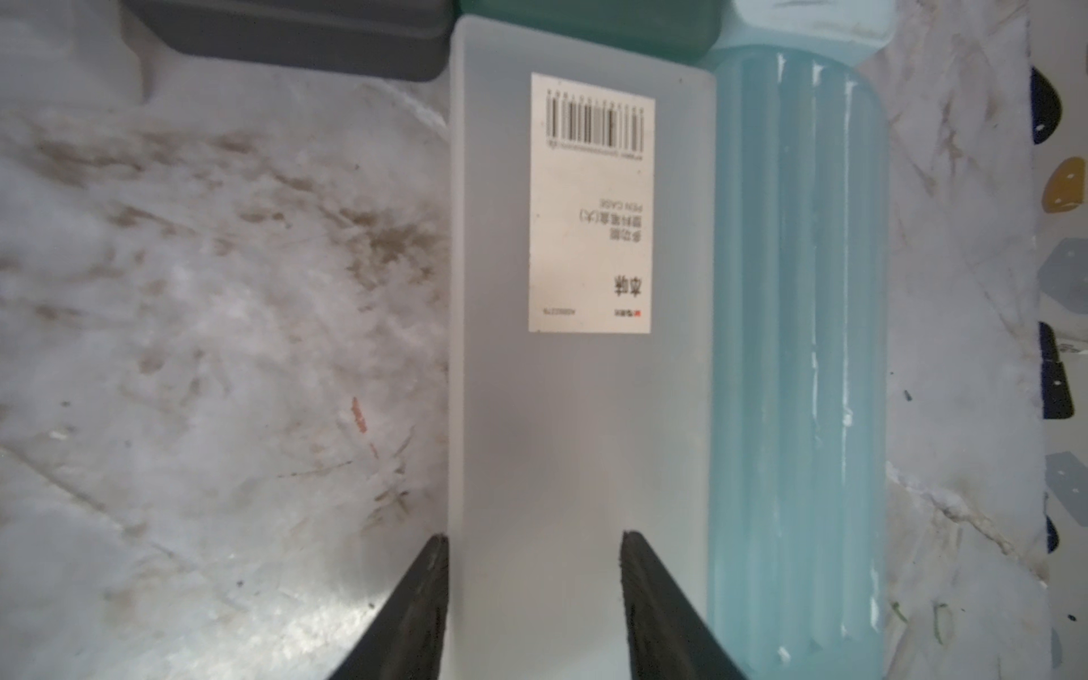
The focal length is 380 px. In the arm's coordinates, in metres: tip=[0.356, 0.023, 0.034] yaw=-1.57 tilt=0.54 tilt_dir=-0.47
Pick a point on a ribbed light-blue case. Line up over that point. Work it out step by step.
Ribbed light-blue case: at (795, 352)
Where the gripper would land: (520, 518)
Gap right in the image ≈ 0.085 m
Gap up in the image ≈ 0.047 m
Image right, in the arm's axes = (cos(yaw), sin(yaw)) = (cos(-1.57), sin(-1.57)) = (0.001, -1.000)
Image up, in the arm's axes = (-sin(yaw), cos(yaw)) = (1.000, 0.001)
Move = gap right × image right + gap up × image up = 0.085 × (0.001, -1.000) + 0.047 × (1.000, 0.001) = (0.047, -0.085) m
Goal = tip + move = (0.356, 0.023) + (0.047, -0.085) = (0.403, -0.062) m
Length of the move = √(0.047² + (-0.085)²) = 0.097 m
Already lined up (within 0.02 m)? 0.097 ≥ 0.02, so no
